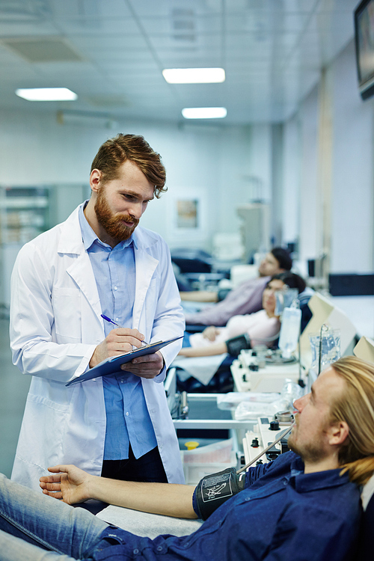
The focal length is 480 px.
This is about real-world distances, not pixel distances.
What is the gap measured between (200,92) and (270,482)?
15.3 feet

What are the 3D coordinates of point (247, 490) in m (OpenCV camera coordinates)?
(0.16, 0.54, 1.23)

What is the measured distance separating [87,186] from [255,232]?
320cm

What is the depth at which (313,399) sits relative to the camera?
3.58 feet

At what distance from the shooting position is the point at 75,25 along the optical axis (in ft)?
10.8

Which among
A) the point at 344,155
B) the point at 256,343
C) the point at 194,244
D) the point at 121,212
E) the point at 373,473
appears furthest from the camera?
the point at 194,244

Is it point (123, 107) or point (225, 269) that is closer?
point (123, 107)

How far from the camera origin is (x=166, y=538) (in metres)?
1.25

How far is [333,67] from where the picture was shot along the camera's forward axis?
4.30 meters

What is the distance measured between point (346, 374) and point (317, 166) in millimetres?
4996

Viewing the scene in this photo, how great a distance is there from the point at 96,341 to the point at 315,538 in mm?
819

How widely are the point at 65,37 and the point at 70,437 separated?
124 inches

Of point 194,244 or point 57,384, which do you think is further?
point 194,244

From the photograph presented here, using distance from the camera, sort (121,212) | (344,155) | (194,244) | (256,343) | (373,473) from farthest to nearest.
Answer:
(194,244) > (344,155) > (256,343) > (121,212) > (373,473)

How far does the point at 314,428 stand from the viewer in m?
1.06

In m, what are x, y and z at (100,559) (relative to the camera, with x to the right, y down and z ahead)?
(-0.20, 0.66, 1.12)

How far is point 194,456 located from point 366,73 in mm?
2343

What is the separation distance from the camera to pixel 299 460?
1.17 meters

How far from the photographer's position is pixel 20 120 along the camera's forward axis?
3.21 meters

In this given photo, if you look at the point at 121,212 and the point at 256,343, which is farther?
the point at 256,343

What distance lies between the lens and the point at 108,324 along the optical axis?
1.50m

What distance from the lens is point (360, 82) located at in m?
2.91

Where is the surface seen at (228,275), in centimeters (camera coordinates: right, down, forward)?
(55, -6, 632)
